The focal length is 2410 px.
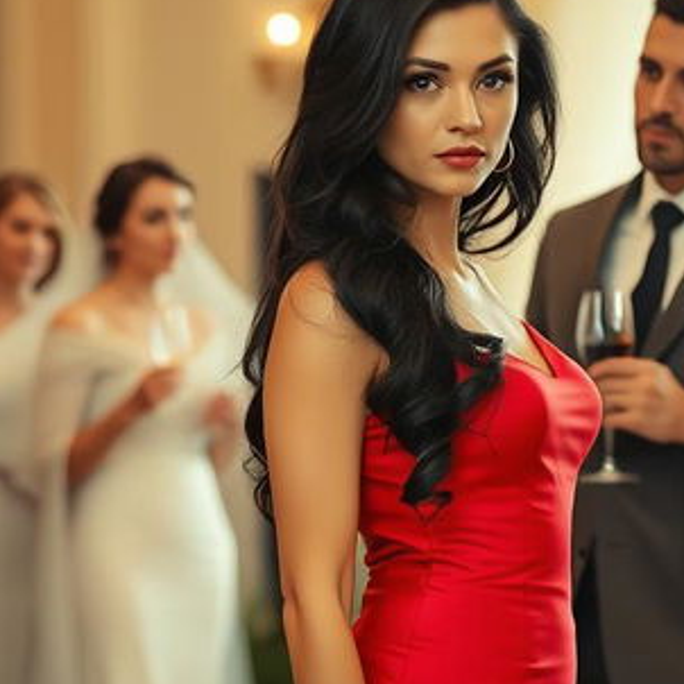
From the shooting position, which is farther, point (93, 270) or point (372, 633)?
point (93, 270)

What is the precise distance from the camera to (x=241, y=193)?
849 cm

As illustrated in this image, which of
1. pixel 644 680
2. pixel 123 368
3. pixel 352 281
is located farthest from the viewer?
pixel 123 368

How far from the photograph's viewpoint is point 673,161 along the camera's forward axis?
138 inches

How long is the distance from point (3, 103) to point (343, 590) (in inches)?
277

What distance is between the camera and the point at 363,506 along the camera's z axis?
2.29 m

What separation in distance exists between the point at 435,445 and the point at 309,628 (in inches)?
8.4

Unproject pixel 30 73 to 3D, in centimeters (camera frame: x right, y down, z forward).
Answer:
(-115, -99, 899)

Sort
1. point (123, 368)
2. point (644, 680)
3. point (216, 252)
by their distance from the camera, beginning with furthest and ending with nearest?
point (216, 252) > point (123, 368) > point (644, 680)

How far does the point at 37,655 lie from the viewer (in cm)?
595

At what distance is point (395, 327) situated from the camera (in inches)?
87.3

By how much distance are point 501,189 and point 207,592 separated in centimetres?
348

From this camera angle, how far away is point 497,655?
228 centimetres

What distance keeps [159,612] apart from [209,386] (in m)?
0.57

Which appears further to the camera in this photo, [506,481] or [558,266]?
[558,266]

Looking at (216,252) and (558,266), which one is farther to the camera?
(216,252)

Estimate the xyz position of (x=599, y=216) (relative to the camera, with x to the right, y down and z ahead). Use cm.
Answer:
(38, -19, 361)

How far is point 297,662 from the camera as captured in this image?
7.15 ft

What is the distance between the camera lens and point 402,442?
7.34ft

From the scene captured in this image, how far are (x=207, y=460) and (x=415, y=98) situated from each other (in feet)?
12.6

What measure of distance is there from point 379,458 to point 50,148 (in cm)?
682

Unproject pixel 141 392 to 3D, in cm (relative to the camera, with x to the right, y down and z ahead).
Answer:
(-48, 12, 579)

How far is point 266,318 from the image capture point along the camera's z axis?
2318 mm
